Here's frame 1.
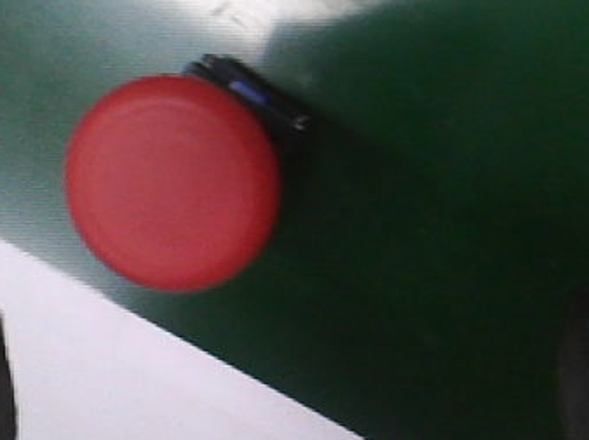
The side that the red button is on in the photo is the left.
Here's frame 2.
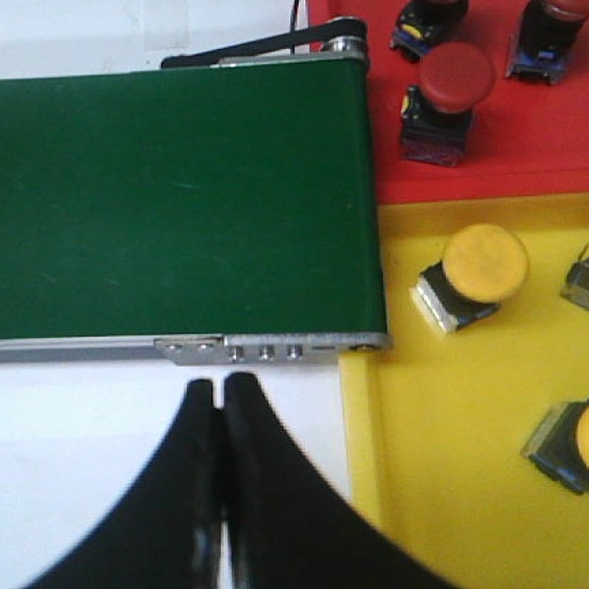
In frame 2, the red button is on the right.
